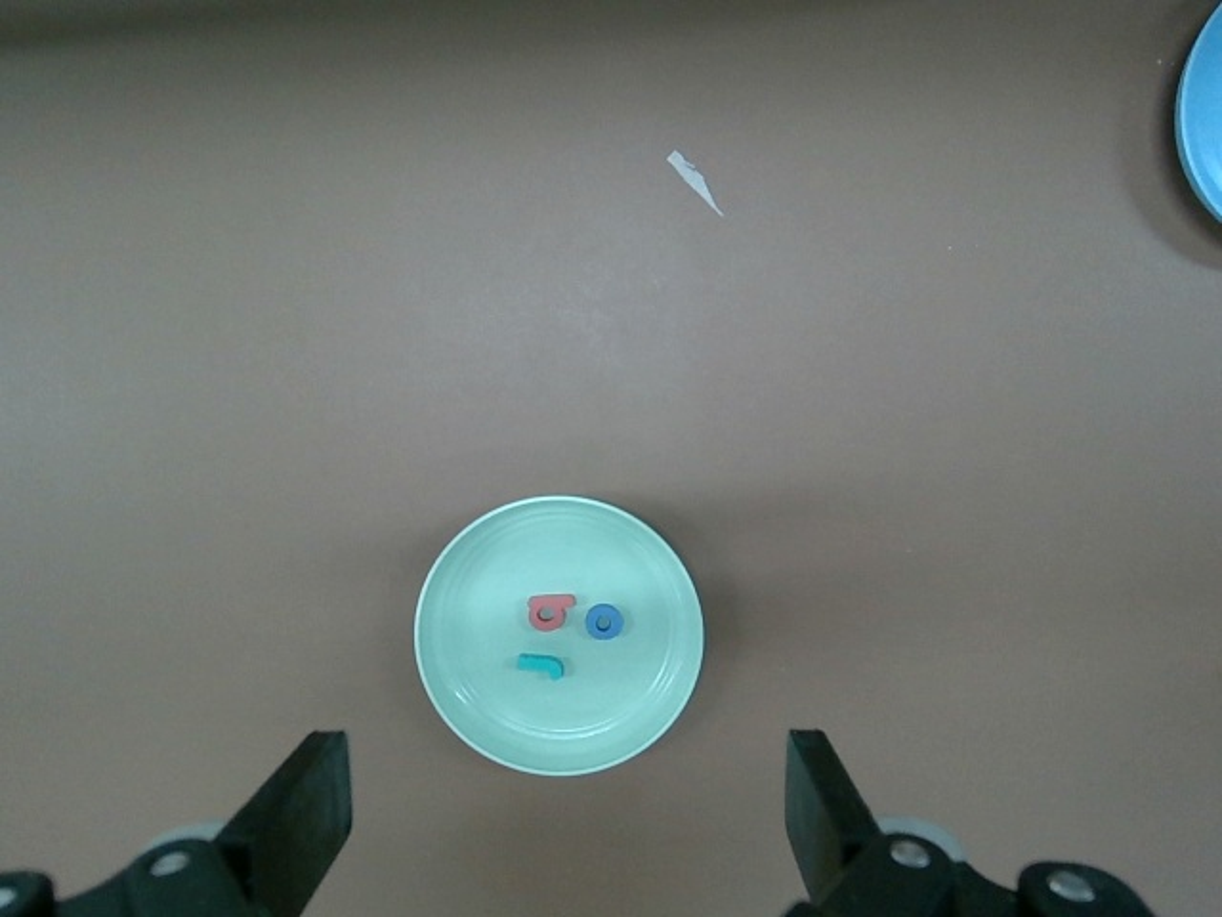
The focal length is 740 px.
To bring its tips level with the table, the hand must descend 0.362 m.
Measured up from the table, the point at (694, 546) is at 0.000 m.
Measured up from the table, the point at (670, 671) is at 0.016 m.
